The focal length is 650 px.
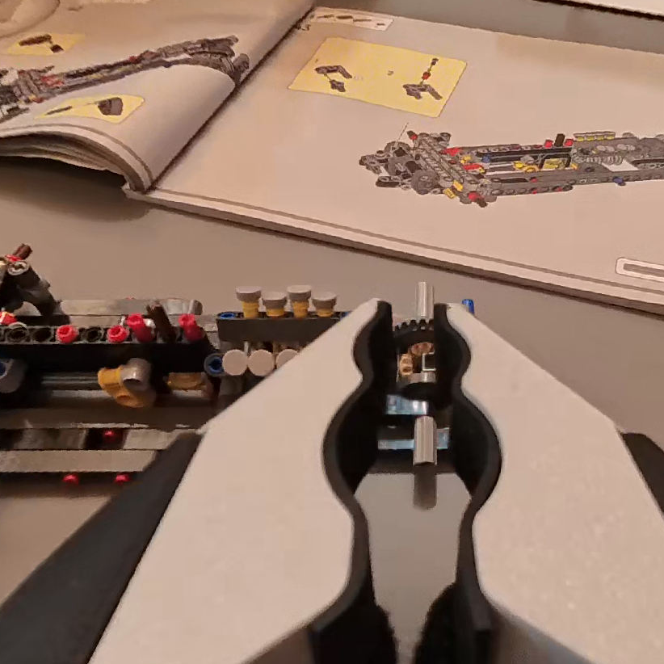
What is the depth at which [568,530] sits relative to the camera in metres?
0.07

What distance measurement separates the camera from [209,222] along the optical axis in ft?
0.99

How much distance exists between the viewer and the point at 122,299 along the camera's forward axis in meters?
0.26

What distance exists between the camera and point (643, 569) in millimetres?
68

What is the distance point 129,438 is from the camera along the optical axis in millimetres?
222

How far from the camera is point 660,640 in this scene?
0.06 m

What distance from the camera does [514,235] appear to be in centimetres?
27.1

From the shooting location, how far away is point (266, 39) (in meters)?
0.38
